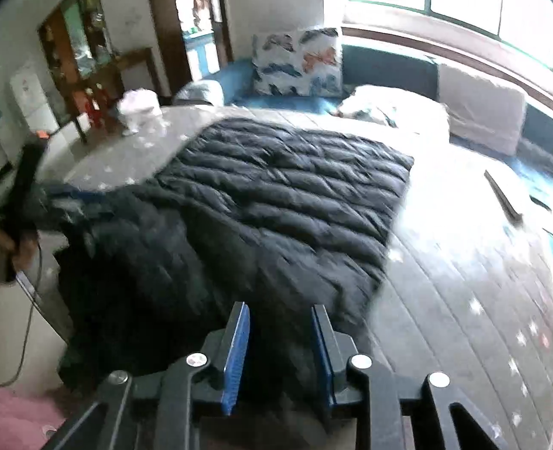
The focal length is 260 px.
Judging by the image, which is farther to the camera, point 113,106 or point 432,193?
point 113,106

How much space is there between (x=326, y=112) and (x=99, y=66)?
8.637 ft

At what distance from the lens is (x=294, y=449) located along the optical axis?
0.193 meters

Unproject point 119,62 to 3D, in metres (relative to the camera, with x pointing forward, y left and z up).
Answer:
(2.014, 1.620, 1.729)

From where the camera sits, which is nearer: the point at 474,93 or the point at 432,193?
the point at 432,193

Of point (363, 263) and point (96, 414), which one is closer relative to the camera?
point (96, 414)

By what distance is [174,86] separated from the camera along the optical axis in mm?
2525

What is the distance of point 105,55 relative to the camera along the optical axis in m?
2.102

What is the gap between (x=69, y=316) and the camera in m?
0.304

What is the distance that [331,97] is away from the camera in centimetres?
165.8

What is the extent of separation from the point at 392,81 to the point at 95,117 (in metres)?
3.510

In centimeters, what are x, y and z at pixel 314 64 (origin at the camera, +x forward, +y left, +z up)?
(158.4, -26.4, 111.9)

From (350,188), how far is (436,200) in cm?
18.0

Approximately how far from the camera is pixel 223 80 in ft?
4.961

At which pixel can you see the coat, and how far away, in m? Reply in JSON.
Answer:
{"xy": [276, 211], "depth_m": 0.386}

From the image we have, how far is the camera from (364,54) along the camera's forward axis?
1.468 metres

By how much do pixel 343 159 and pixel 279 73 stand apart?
1.575m

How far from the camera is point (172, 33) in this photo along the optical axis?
6.864ft
